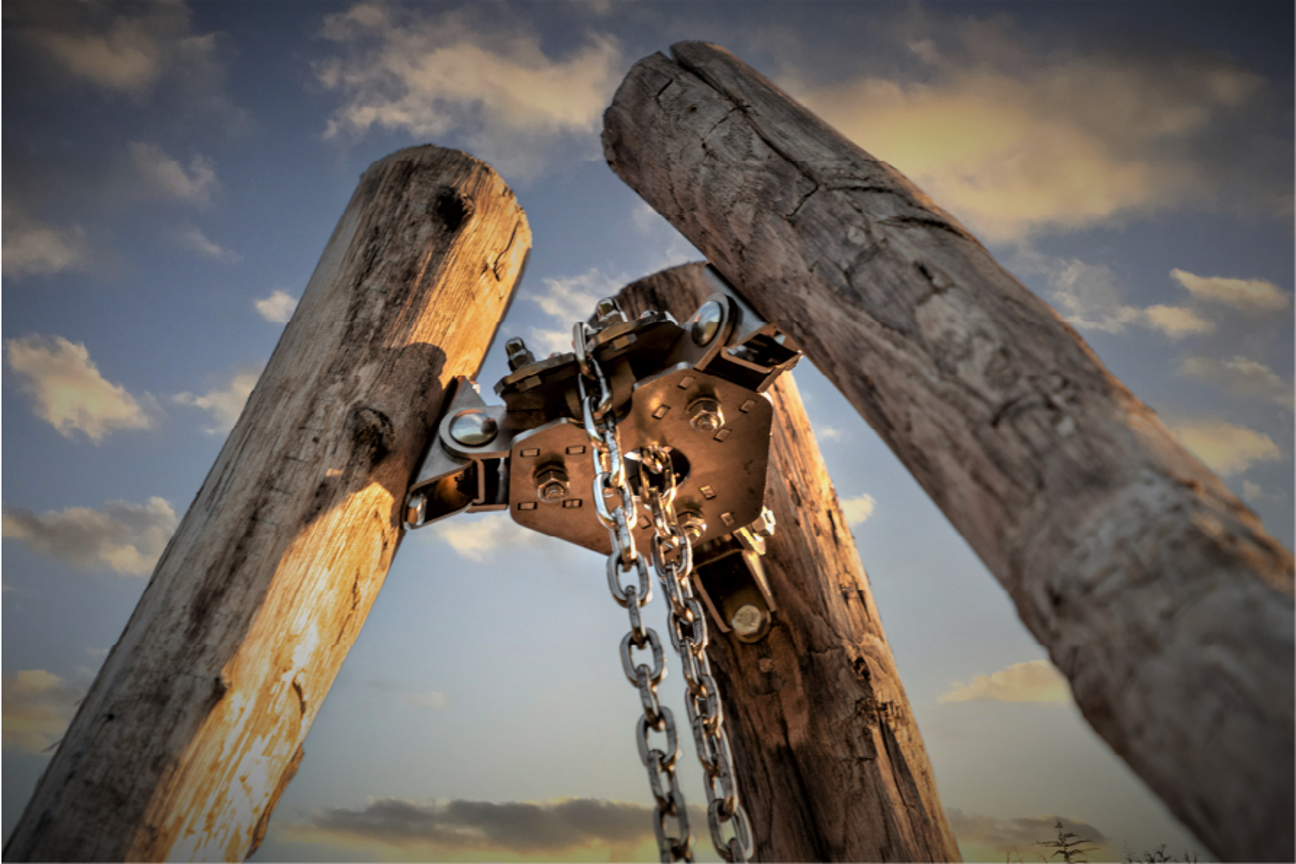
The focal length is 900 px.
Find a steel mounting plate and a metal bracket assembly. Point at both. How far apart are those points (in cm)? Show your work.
Steel mounting plate: pixel (666, 425), depth ≈ 85.0 cm
Metal bracket assembly: pixel (650, 409), depth ≈ 83.1 cm
Offset across the image ≈ 2.1 cm
Depth offset = 85.0 - 83.1 = 1.9 cm
Distance = √(offset across the image² + depth offset²) = √(2.1² + 1.9²) = 2.8 cm
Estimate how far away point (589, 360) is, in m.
0.805
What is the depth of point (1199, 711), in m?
0.412
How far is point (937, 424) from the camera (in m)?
0.546
